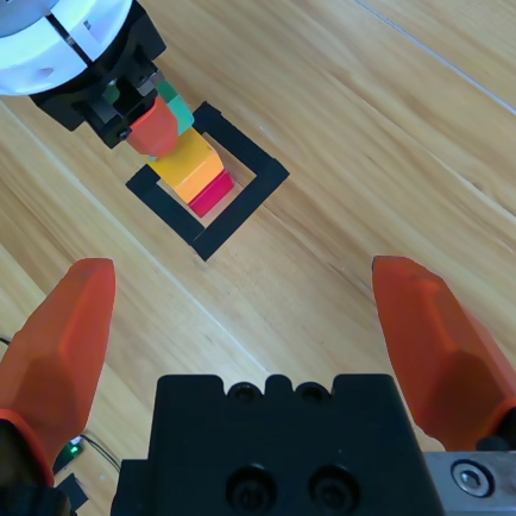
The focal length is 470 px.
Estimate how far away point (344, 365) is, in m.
0.358
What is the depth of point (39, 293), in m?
0.410
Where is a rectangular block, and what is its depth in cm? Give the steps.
Location: (193, 165)
Endpoints: (168, 183), (209, 146)
Size in the image = sqrt((209 - 168)^2 + (183 - 146)^2) = 55 px
True size ≈ 3.8 cm
Depth = focal length * true size / size in the image = 470 * 3.8 / 55 = 32.5 cm
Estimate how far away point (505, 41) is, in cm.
37.7
